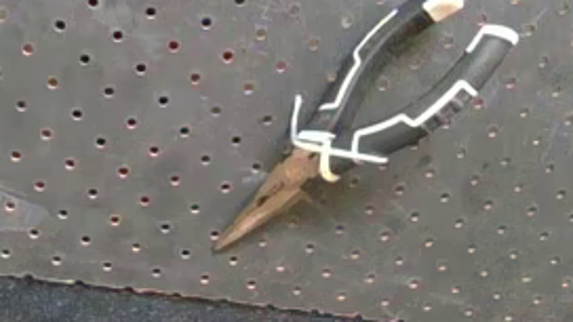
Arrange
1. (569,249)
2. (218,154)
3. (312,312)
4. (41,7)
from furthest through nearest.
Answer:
1. (569,249)
2. (312,312)
3. (218,154)
4. (41,7)

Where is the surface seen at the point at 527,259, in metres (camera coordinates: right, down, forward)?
(0.131, 0.055, 0.396)

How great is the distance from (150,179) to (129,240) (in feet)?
0.11

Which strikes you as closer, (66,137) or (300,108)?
(66,137)

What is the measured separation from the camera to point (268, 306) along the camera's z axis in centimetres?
36.9

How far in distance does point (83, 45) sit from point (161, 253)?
0.366 ft

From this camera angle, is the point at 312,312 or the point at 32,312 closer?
the point at 32,312

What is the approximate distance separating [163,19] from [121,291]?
0.456 feet

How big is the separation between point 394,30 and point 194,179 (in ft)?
0.38

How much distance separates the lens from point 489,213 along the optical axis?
0.38 m

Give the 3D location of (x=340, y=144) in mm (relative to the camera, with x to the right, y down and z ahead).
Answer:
(24, -8, 333)

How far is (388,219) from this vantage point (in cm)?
36.7

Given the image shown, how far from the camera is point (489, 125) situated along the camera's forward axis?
362mm

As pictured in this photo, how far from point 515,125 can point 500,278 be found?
90 millimetres

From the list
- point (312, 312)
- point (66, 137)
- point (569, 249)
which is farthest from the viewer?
point (569, 249)

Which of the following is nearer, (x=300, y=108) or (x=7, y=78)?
(x=7, y=78)

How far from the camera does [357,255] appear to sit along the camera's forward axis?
14.58 inches

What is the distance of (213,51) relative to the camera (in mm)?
317

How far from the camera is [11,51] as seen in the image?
294 mm

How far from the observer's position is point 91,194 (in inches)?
12.78

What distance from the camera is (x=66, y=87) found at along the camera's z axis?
0.30 meters

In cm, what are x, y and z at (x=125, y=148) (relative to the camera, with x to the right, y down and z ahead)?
(-7.7, -0.6, 32.1)

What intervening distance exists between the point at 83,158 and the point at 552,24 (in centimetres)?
23.3
